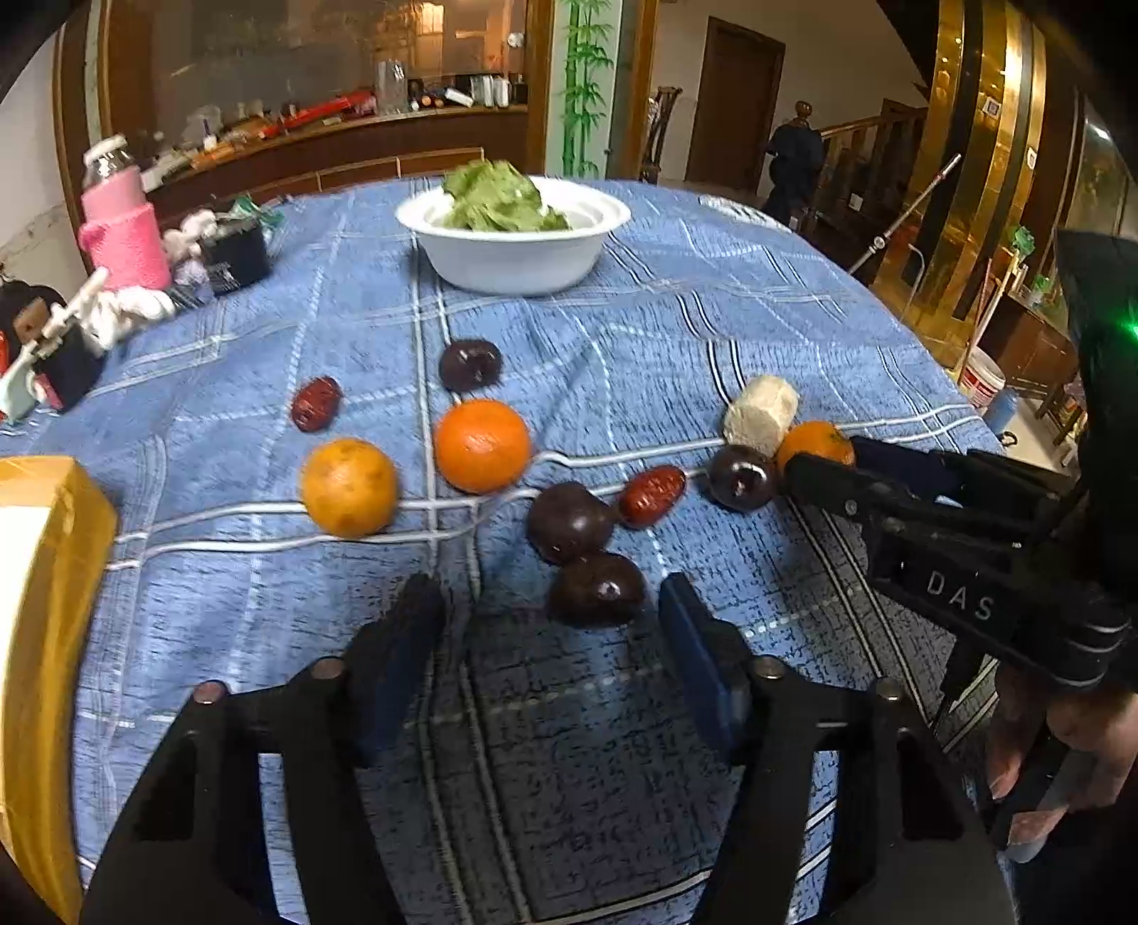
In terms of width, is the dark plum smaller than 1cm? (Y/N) N.
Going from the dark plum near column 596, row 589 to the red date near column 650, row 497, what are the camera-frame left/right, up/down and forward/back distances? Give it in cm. 2.1 right / 2.4 up / 2.9 forward
